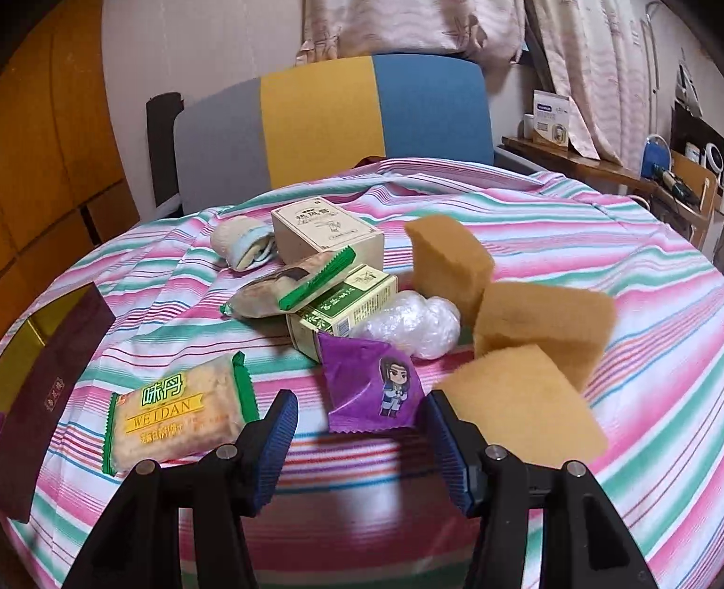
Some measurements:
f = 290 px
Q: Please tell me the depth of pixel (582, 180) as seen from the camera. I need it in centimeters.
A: 63.7
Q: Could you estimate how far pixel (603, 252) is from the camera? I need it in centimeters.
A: 25.6
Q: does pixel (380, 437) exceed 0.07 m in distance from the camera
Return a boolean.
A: true
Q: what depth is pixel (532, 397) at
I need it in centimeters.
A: 9.2
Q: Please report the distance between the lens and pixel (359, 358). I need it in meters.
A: 0.124
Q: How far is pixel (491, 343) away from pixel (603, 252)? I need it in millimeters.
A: 273
